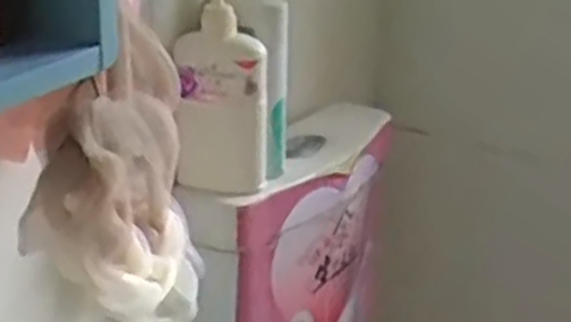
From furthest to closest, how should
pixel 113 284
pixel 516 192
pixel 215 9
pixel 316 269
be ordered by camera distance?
pixel 516 192, pixel 316 269, pixel 215 9, pixel 113 284

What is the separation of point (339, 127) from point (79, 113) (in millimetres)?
537

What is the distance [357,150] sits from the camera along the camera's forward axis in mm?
1046

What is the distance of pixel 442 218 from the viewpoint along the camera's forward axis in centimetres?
145.8

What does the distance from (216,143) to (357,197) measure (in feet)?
0.76

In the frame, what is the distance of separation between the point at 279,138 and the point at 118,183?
35.1 cm

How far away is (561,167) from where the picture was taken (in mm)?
1357

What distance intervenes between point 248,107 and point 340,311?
1.184ft

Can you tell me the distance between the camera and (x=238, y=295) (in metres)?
0.97

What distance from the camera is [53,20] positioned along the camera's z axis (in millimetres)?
597

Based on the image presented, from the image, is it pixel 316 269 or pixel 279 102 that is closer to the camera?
pixel 279 102

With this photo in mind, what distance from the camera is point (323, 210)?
102.9 cm

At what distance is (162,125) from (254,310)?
37.6 cm

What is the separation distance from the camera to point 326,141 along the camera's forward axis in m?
1.10

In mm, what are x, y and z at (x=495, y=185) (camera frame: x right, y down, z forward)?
(328, 38, 1428)

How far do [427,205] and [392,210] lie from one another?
0.193 ft

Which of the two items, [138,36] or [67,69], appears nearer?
[67,69]

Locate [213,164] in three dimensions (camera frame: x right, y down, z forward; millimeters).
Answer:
(-76, 4, 938)

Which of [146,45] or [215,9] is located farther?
[215,9]

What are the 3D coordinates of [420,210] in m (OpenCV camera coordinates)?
(0.218, 0.080, 1.461)

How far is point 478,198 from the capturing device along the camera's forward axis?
1.44 m

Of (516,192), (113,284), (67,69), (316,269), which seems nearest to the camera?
(67,69)

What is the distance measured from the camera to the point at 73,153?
0.63 meters
